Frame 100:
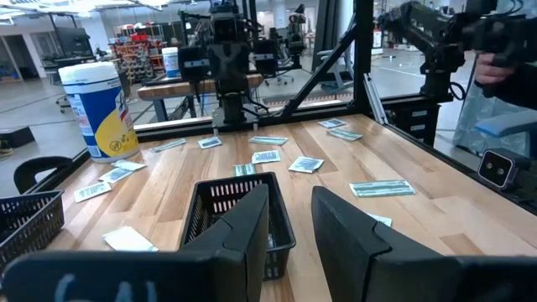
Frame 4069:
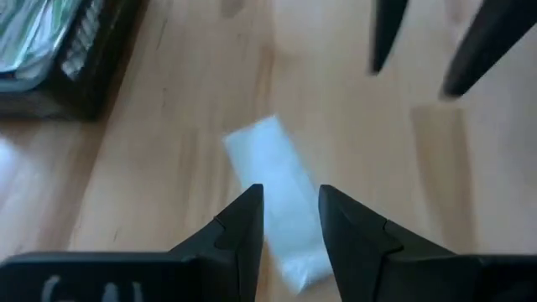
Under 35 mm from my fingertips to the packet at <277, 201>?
yes
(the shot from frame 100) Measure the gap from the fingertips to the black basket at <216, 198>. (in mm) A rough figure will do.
Looks like 293 mm.
